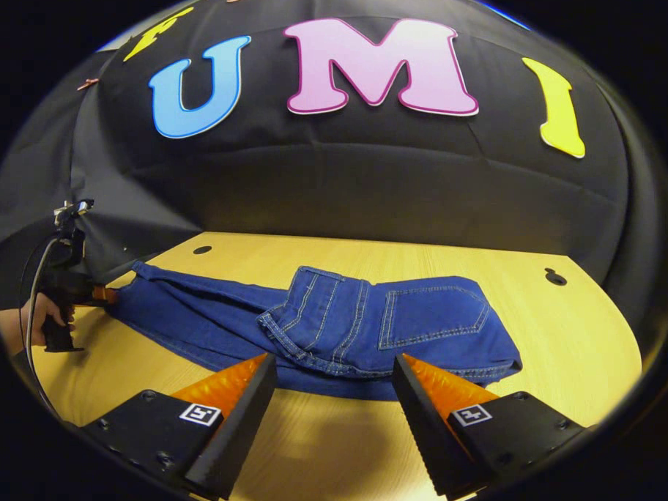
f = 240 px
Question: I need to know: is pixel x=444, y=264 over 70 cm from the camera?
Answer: nope

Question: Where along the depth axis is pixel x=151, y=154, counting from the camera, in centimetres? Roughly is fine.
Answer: 53 cm

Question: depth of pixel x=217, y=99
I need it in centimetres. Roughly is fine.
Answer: 40 cm

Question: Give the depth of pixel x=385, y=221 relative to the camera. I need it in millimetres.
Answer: 550 mm

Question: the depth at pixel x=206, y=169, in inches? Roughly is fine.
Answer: 21 in

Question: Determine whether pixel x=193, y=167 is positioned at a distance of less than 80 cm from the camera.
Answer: yep

